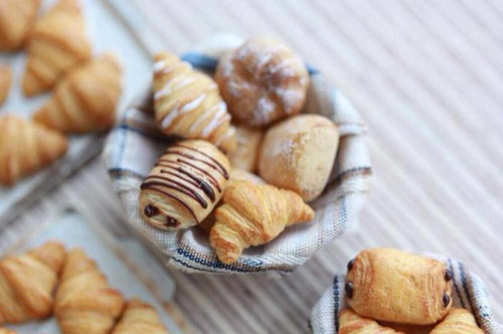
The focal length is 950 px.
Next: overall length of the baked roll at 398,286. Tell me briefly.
About 1.6 cm.
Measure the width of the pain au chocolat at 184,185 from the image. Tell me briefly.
1.1 cm or so.
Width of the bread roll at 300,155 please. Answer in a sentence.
I'd say 1.2 cm.
